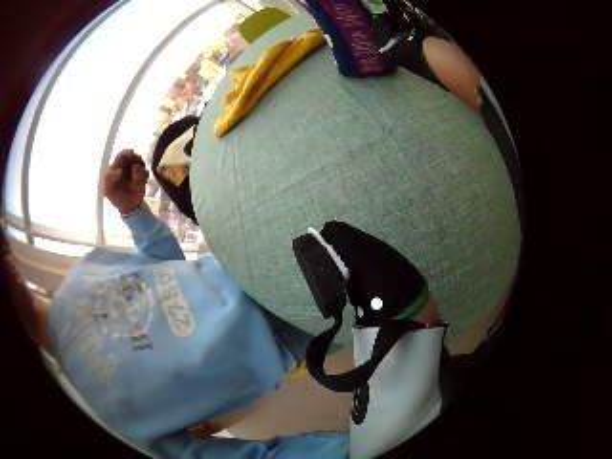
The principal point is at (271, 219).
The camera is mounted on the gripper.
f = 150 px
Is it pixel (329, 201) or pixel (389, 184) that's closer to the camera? Pixel (389, 184)
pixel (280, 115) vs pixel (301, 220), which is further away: Pixel (280, 115)
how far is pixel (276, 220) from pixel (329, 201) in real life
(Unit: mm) About 67mm
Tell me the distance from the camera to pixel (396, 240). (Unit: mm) About 93mm
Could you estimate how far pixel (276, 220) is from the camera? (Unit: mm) About 176mm
